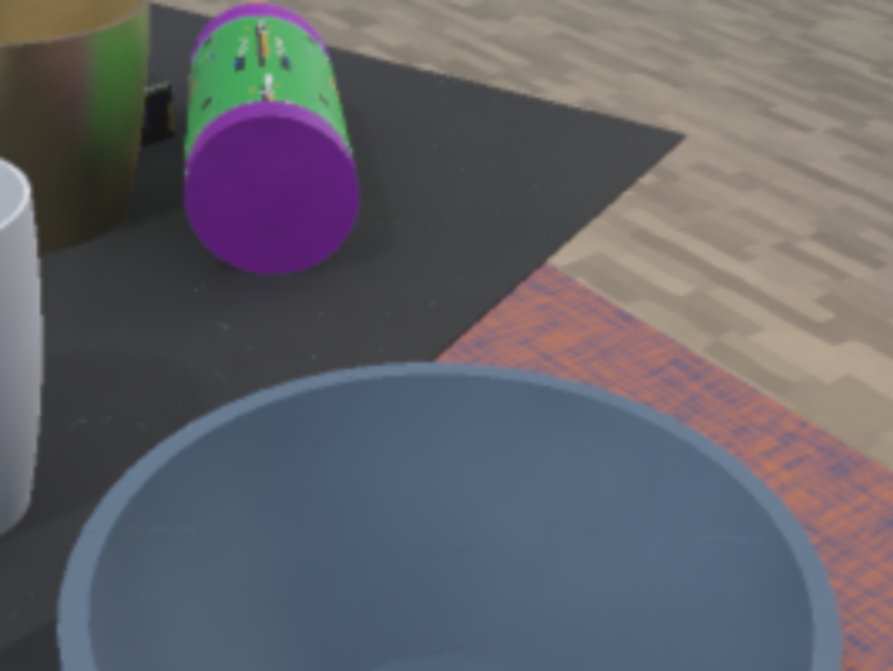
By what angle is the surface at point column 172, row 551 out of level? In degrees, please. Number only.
65

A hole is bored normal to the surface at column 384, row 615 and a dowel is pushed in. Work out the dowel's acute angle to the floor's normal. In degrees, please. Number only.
53

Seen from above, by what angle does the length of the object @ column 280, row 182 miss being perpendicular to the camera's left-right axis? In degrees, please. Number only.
11

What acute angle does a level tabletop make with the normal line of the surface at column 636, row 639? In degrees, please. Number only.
35

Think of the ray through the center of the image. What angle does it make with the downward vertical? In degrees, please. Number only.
59

